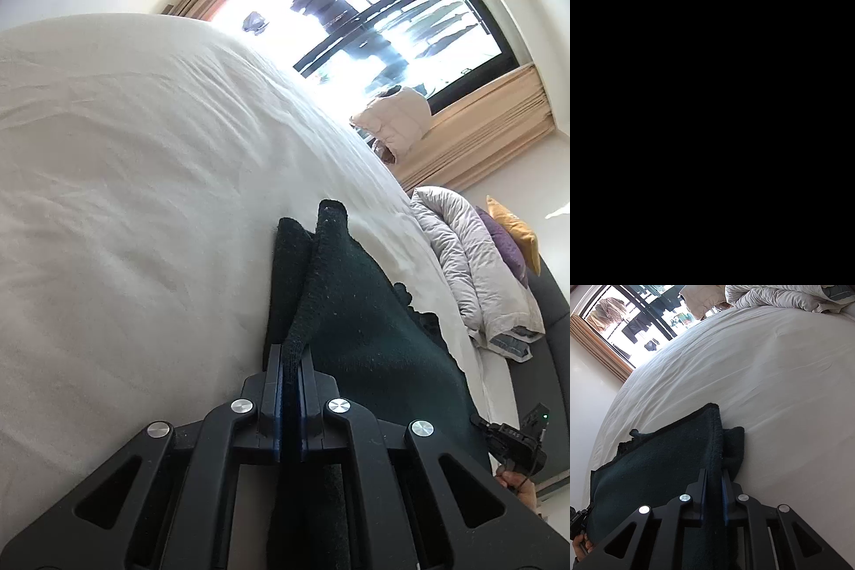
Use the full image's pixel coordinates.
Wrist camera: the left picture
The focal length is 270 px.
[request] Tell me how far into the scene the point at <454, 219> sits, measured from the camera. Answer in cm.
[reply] Looks like 124.7 centimeters.
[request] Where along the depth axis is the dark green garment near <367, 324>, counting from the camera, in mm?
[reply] Looks like 172 millimeters.
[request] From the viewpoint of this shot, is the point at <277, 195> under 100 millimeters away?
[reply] no
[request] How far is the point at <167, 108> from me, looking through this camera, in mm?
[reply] Around 130 millimeters.
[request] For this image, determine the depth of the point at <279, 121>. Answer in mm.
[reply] 290 millimeters.
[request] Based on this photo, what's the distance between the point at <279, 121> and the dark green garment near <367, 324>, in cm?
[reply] I get 27.0 centimeters.
